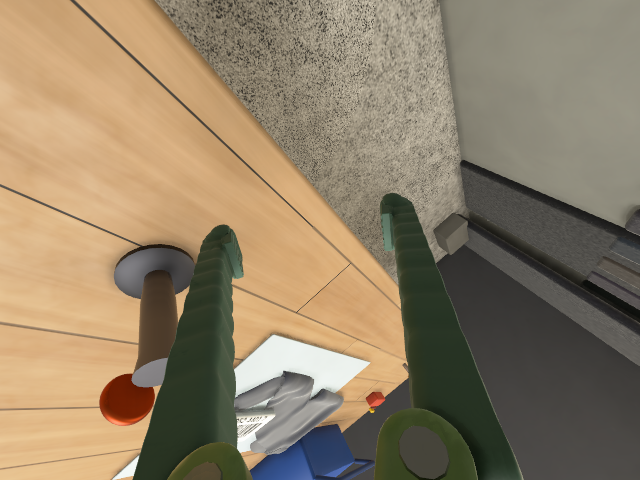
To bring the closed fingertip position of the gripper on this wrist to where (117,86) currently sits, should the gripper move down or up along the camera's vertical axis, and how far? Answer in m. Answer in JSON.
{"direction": "up", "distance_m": 0.122}

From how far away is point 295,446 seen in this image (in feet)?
3.362

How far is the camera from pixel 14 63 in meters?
0.184

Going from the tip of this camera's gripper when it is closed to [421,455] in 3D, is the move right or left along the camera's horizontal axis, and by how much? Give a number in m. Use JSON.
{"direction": "right", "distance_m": 0.029}

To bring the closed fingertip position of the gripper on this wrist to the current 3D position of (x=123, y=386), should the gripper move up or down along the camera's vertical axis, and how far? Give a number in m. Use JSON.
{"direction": "down", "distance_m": 0.150}

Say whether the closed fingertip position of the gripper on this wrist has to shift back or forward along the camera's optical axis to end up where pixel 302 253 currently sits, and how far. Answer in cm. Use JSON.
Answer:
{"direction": "forward", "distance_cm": 20.9}

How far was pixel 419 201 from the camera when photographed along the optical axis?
1.740 metres

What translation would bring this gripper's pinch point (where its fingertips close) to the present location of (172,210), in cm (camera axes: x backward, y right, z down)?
(-6.3, -16.4, -2.5)

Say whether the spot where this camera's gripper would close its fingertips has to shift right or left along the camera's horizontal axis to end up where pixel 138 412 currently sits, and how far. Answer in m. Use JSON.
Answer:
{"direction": "left", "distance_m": 0.160}

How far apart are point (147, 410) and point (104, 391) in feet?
0.139

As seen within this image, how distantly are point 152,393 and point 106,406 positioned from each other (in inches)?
1.64

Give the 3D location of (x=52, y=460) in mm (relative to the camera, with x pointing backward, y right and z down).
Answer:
(-457, -486, 401)

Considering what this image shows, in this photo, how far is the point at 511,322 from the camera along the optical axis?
76.90 inches

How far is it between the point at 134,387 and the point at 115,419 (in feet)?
0.102

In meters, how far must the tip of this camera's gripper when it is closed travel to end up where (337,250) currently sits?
0.255

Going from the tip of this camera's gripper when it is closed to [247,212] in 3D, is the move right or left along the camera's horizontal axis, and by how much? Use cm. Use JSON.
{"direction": "left", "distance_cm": 9.0}

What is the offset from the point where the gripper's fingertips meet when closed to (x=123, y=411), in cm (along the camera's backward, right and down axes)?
(0.6, -16.8, 16.4)

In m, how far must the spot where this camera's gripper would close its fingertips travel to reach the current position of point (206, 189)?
0.152

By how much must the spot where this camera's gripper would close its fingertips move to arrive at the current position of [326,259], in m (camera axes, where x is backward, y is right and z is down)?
(-0.250, 0.022, 0.047)

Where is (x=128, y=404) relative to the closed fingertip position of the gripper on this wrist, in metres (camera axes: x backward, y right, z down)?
(-0.001, -0.168, 0.163)
